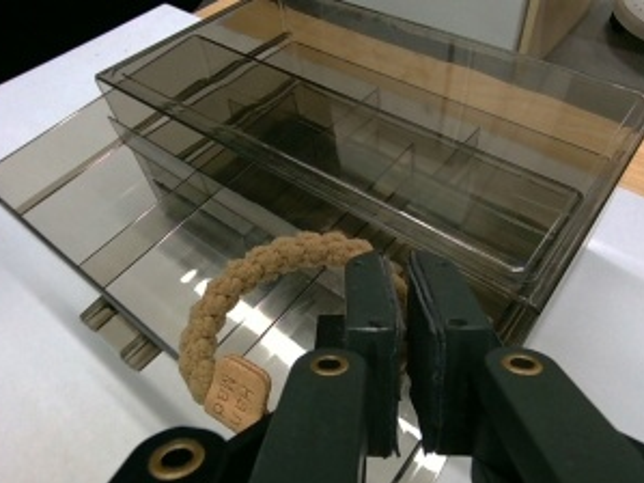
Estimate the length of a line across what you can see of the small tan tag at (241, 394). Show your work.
Physical size ≈ 1.1 cm
Edge pixels: (211, 385), (265, 401)
Size in pixels = √((265 − 211)² + (401 − 385)²) = 56 px
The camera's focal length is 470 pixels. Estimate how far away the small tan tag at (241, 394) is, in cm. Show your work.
Depth = focal length × physical size ÷ size in pixels = 470 × 1.1 ÷ 56 = 9.2 cm
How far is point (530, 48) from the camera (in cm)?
146.3
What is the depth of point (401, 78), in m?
0.267
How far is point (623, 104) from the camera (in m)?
0.206
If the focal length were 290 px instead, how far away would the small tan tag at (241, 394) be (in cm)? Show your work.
Depth = focal length × physical size ÷ size in pixels = 290 × 1.1 ÷ 56 = 5.7 cm
